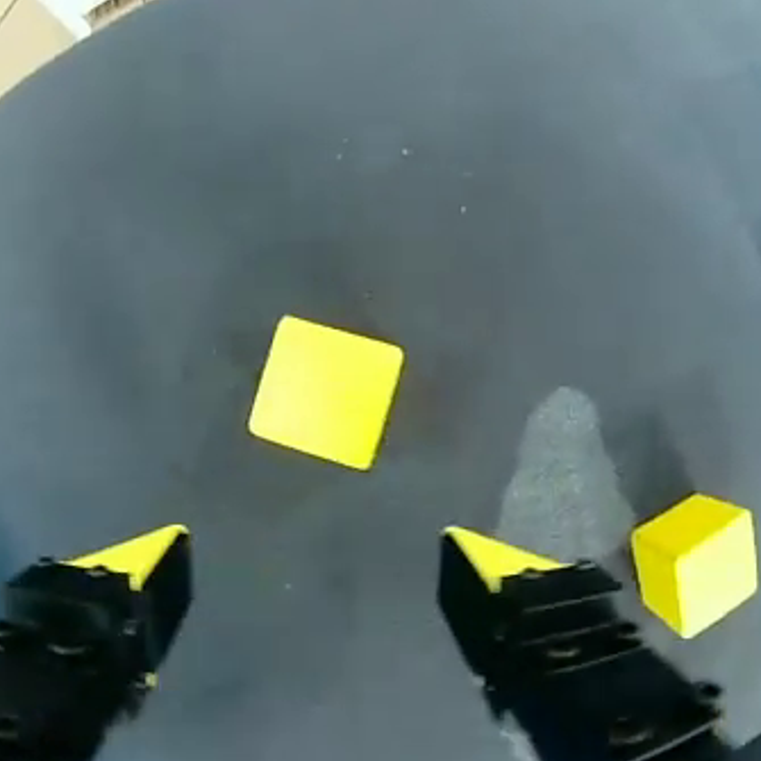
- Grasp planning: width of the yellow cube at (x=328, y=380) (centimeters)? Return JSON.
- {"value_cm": 3}
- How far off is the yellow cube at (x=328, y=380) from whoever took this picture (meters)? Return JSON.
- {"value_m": 0.11}
